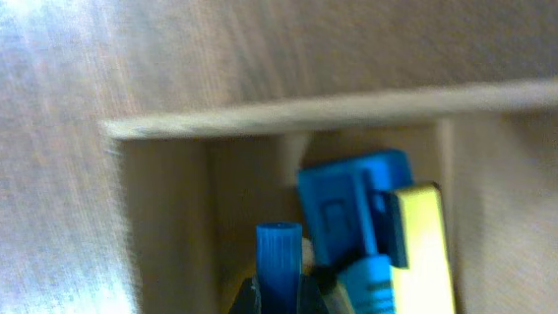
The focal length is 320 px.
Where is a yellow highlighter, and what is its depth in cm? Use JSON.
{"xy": [423, 285], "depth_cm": 13.9}
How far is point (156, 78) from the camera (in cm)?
16.4
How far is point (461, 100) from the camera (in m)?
0.071
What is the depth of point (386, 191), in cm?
14.7
